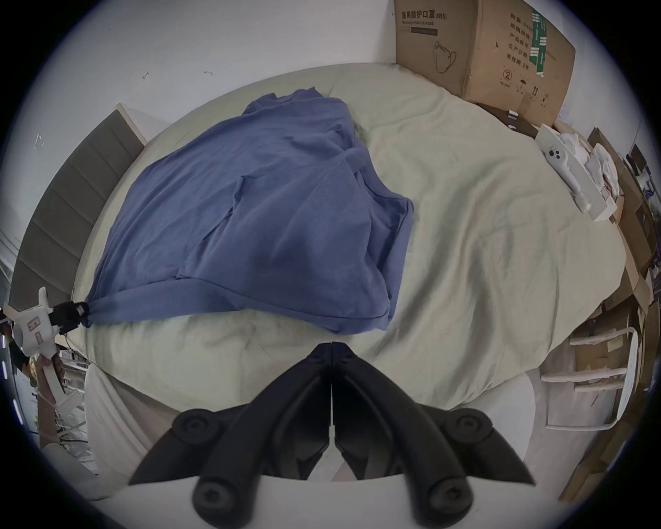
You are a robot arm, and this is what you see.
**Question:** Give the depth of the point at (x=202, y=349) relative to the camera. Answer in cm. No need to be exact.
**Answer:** 15

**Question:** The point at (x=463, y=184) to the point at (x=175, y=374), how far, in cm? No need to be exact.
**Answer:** 40

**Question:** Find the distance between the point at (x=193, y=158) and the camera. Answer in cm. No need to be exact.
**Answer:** 32

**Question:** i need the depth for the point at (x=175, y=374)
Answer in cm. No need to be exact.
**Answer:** 14

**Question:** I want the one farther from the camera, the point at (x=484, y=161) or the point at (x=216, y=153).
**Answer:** point at (x=216, y=153)

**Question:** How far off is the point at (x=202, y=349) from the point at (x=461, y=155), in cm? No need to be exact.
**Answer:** 41

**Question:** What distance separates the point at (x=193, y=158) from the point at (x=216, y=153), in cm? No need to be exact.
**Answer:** 8

